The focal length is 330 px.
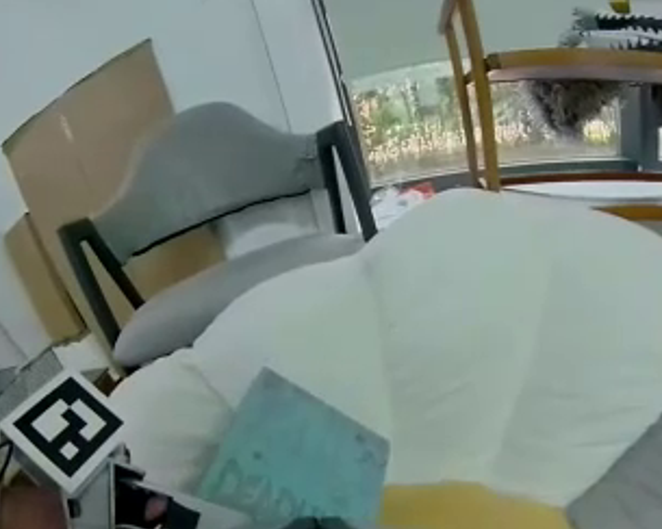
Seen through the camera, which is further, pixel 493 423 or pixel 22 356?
pixel 22 356

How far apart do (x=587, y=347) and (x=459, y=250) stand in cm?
19.0

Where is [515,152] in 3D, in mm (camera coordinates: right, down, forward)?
(563, -369, 978)

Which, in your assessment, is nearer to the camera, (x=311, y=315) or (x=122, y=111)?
(x=311, y=315)

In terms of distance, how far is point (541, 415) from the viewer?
0.330 metres

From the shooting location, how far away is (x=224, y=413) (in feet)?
1.122

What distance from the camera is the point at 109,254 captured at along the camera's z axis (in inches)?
22.71

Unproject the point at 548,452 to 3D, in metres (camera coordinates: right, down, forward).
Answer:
(0.273, 0.212, 0.316)

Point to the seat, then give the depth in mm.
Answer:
(524, 326), 353 mm

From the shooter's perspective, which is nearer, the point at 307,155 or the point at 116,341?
the point at 116,341

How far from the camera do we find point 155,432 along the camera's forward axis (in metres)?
0.304

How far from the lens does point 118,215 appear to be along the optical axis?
625 mm

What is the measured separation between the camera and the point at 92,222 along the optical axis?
0.560m

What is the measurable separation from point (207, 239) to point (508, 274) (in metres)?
0.747

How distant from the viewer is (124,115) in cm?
78.0

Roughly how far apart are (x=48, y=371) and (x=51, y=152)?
0.829 m

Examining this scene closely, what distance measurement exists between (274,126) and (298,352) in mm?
606

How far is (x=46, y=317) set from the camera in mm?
1035

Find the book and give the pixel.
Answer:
(296, 447)

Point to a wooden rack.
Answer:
[632, 131]
